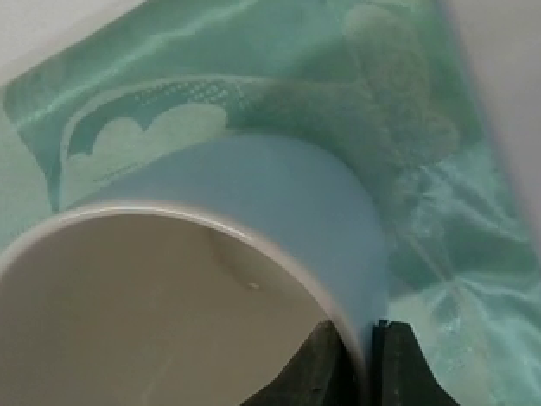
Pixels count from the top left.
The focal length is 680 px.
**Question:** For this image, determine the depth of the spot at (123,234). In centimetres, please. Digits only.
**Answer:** 18.0

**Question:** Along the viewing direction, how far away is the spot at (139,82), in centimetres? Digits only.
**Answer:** 22.9

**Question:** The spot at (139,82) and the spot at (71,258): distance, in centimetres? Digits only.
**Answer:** 8.4

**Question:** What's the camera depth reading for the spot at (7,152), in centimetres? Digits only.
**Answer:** 24.8

